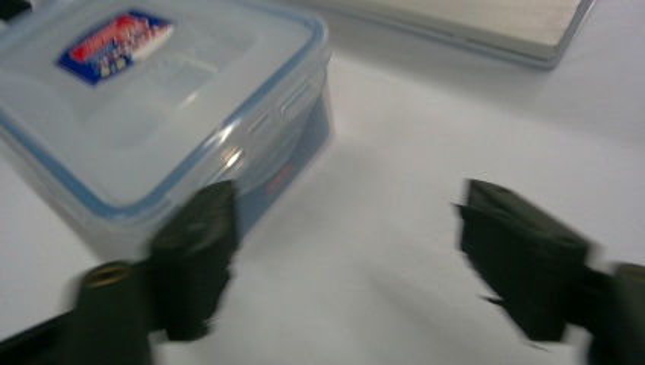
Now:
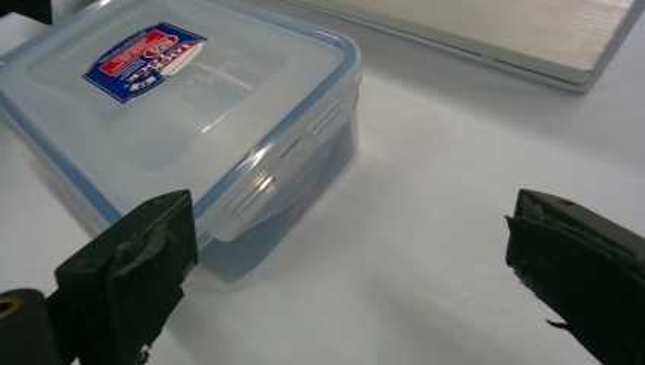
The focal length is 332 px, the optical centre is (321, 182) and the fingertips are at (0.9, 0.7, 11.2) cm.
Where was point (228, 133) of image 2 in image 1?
[197, 112]
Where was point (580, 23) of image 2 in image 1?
[547, 1]
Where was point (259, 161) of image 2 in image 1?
[227, 137]
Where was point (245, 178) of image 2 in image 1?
[214, 154]
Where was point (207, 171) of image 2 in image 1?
[176, 149]
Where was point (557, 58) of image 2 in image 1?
[525, 34]
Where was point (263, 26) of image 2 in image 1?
[233, 8]
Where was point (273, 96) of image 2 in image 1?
[241, 75]
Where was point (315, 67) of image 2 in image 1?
[283, 45]
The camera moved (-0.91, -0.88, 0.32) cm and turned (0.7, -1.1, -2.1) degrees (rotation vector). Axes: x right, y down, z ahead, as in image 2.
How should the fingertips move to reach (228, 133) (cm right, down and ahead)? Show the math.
Same point in image 1: (197, 112)
Lens distortion: small
Without the rotation = (197, 112) rotated by (-0.7, 1.1, 2.1) degrees = (207, 112)
Shift in x = 207 - 228 = -21 px
Pixels from centre = 207 - 321 = -114 px
Depth = (focal length · move right - pixels from centre · move ahead) / shift = (332 · (-0.91) - (-114) · 0.32) / (-21) = (-302.12 - (-36.48)) / (-21) = -265.64 / (-21) = 12.6 cm
Right of the camera = (x - centre x) · depth / focal length = (228 - 321) · 12.6 / 332 = -3.5 cm
Down from the camera = (y - centre y) · depth / focal length = (133 - 182) · 12.6 / 332 = -1.9 cm
From the fingertips = (right, down, depth) - fingertips = (-3.5, -1.9, 12.6) - (0.9, 0.7, 11.2) = (-4.4, -2.6, 1.4) cm
If I closed now, would that point be between the fingertips? no
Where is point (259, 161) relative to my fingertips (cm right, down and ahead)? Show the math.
Same point in image 1: (227, 137)
Lens distortion: small
Without the rotation = (227, 137) rotated by (-0.7, 1.1, 2.1) degrees = (236, 138)
Shift in x = 236 - 259 = -23 px
Pixels from centre = 236 - 321 = -85 px
Depth = (focal length · move right - pixels from centre · move ahead) / shift = (332 · (-0.91) - (-85) · 0.32) / (-23) = (-302.12 - (-27.2)) / (-23) = -274.92 / (-23) = 12.0 cm
Right of the camera = (x - centre x) · depth / focal length = (259 - 321) · 12.0 / 332 = -2.2 cm
Down from the camera = (y - centre y) · depth / focal length = (161 - 182) · 12.0 / 332 = -0.8 cm
From the fingertips = (right, down, depth) - fingertips = (-2.2, -0.8, 12.0) - (0.9, 0.7, 11.2) = (-3.1, -1.5, 0.8) cm
If I closed now, would that point be between the fingertips? maybe
